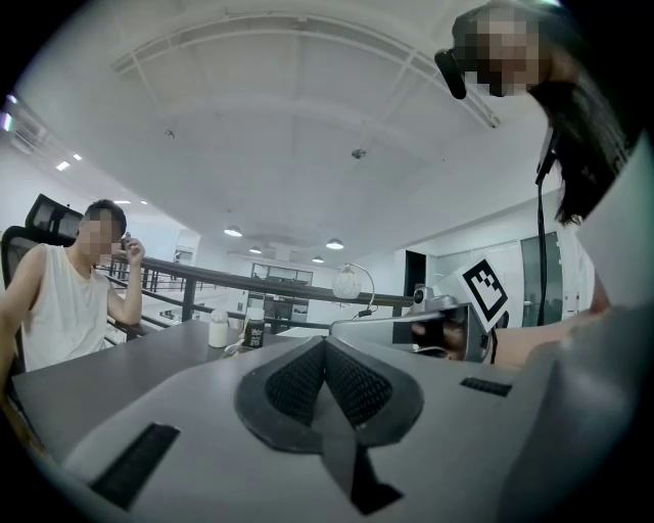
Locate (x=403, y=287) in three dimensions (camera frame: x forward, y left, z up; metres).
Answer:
(3.645, -1.970, -0.663)

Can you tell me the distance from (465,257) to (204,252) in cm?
787.6

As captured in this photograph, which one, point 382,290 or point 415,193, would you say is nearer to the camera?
point 415,193

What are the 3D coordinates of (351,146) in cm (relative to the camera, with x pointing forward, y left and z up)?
(243.3, -46.9, 211.8)

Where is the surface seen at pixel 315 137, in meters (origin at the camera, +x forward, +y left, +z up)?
(2.311, 0.182, 2.218)

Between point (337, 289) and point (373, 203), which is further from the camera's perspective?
point (373, 203)

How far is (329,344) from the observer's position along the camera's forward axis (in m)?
0.097

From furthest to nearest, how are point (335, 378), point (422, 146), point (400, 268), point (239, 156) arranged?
point (400, 268)
point (239, 156)
point (422, 146)
point (335, 378)

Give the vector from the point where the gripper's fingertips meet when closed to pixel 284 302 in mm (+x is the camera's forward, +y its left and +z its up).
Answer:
(6124, 1721, -1687)

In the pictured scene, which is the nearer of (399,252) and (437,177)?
(437,177)

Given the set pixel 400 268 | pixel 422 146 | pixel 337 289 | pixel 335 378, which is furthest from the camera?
pixel 400 268

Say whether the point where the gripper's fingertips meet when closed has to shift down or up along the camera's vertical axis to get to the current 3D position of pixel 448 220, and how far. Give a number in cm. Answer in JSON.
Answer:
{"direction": "up", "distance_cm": 76.1}

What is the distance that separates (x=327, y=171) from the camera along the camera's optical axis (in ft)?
10.045

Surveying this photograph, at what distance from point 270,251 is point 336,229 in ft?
9.321

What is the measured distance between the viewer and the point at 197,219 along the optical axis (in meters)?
4.073

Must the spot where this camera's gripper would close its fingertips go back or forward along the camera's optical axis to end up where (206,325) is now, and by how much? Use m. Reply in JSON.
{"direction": "forward", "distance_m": 0.521}

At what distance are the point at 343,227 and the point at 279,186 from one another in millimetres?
2315

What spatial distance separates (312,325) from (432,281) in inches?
167.27

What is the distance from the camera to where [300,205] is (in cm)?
412.2

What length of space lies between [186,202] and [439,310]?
528.9 cm

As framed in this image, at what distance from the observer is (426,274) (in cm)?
385.3

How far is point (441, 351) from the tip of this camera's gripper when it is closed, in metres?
0.105

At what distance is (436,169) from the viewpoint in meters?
2.382

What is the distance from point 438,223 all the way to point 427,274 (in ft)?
6.563

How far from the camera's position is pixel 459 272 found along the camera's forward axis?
0.115m

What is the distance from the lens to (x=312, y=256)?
20.806 ft

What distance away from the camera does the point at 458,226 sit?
200.8cm
